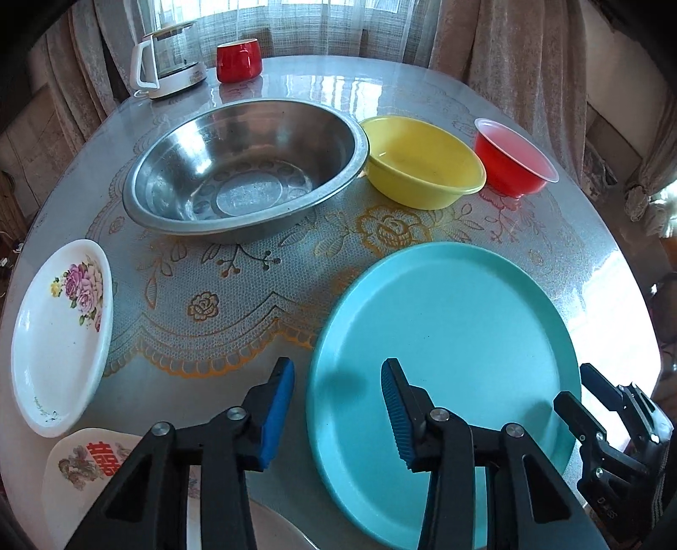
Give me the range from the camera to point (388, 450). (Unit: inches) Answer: It's roughly 4.5 inches from the lens.
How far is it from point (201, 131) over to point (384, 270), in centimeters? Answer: Best guess: 18.9 centimeters.
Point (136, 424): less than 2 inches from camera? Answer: No
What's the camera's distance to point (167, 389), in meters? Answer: 0.118 meters.
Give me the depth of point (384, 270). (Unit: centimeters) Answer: I'd say 15.5 centimeters.
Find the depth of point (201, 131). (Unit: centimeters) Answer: Approximately 16.5 centimeters.
